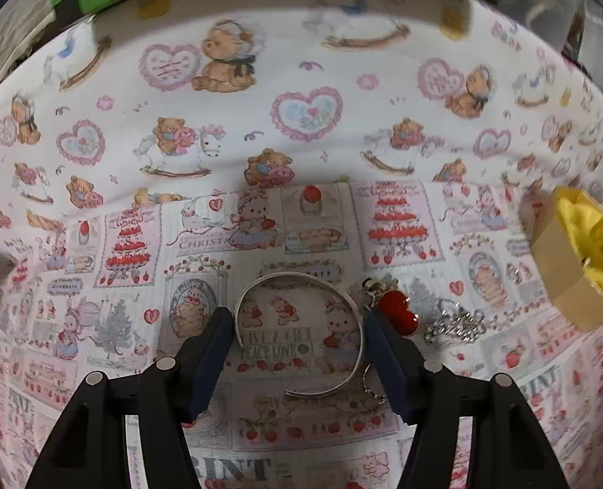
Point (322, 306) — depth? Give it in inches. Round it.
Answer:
Approximately 5 inches.
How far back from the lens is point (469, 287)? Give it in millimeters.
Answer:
135 millimeters, roughly.
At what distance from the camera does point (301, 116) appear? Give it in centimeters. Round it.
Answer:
12 centimeters.
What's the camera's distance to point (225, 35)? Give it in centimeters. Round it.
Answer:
About 8 centimeters.
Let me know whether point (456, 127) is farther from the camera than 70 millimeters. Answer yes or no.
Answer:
yes
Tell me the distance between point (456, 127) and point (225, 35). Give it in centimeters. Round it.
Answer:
About 14 centimeters, straight-line.
